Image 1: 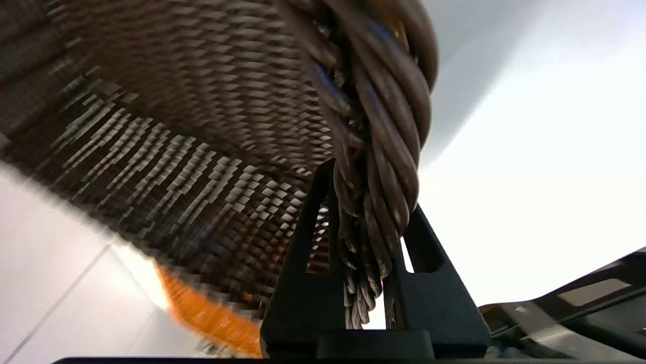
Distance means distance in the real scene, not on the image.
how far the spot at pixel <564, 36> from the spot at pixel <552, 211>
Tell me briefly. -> That's roughly 164 millimetres.
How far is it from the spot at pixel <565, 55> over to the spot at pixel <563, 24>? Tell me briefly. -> They're about 21 millimetres apart.
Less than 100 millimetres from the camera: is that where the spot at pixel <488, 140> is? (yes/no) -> No.
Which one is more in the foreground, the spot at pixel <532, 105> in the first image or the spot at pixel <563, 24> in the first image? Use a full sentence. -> The spot at pixel <563, 24> in the first image is closest.
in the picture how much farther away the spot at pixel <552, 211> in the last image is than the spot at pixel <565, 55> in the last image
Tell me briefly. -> Around 88 millimetres, I think.
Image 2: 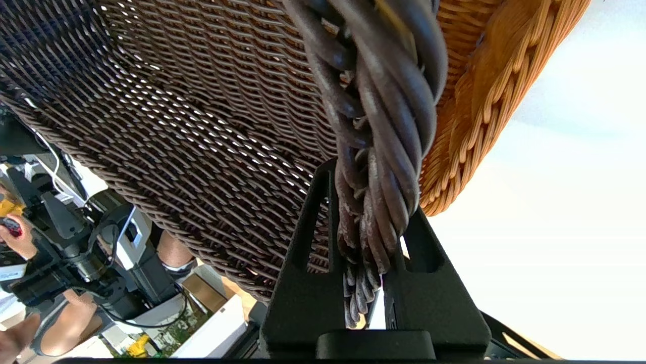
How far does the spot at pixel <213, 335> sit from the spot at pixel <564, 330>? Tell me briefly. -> Estimated: 3433 millimetres.
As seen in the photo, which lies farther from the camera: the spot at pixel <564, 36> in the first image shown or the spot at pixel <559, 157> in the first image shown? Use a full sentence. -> I'd go with the spot at pixel <559, 157> in the first image shown.
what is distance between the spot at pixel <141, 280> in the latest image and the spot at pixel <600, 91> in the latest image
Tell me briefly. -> approx 750 millimetres
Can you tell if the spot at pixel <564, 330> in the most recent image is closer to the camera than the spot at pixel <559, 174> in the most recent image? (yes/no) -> No.
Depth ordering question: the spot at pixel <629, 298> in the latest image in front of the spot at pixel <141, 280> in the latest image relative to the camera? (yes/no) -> Yes.
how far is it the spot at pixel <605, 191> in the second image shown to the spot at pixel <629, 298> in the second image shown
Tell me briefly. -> Just about 115 millimetres.
